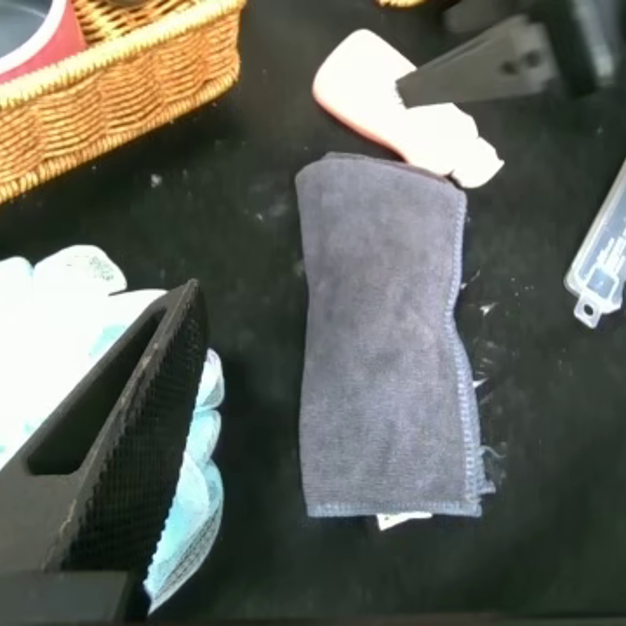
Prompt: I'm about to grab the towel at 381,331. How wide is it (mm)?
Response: 78 mm

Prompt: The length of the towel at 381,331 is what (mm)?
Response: 175 mm

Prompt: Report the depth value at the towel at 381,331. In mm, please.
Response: 273 mm

